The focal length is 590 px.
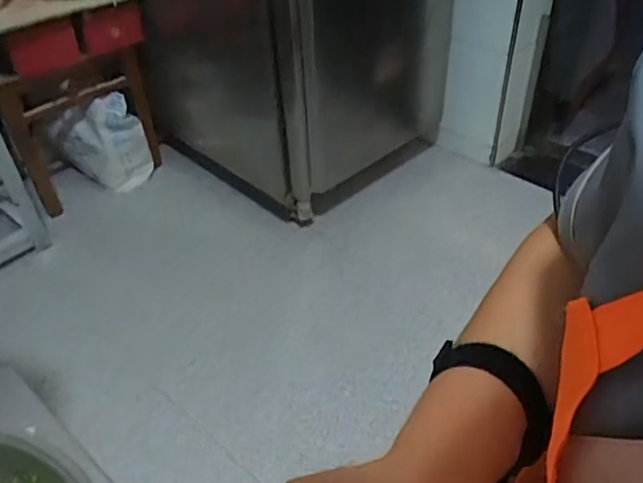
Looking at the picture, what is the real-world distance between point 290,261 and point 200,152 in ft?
1.385

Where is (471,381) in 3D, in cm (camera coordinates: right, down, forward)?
(8.5, 8.0, 33.0)

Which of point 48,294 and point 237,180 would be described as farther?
point 237,180

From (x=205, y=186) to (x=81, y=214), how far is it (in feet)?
1.116

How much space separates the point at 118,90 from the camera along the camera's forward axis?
161.1cm

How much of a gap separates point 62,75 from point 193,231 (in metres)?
0.515

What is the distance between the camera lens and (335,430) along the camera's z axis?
1.076 metres

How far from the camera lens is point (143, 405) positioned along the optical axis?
1224 millimetres

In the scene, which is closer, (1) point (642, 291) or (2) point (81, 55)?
(1) point (642, 291)

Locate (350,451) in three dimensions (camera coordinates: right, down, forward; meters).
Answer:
(0.054, 0.387, 1.078)

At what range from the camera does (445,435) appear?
0.314m

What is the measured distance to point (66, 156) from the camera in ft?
5.247

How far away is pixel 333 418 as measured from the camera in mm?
1082

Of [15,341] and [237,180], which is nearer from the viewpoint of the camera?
[15,341]

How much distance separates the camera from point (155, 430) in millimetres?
1208

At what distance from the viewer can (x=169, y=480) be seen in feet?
3.604

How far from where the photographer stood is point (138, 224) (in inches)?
66.14

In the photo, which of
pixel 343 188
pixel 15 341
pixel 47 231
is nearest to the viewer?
pixel 15 341

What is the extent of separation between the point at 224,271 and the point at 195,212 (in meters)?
0.202

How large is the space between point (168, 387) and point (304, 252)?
493mm

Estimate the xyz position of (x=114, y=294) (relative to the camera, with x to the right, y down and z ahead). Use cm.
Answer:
(-53.6, 13.7, 154.6)

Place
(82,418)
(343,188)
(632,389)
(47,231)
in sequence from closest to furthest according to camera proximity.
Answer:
1. (632,389)
2. (82,418)
3. (47,231)
4. (343,188)

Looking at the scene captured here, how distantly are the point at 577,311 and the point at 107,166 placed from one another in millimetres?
1595
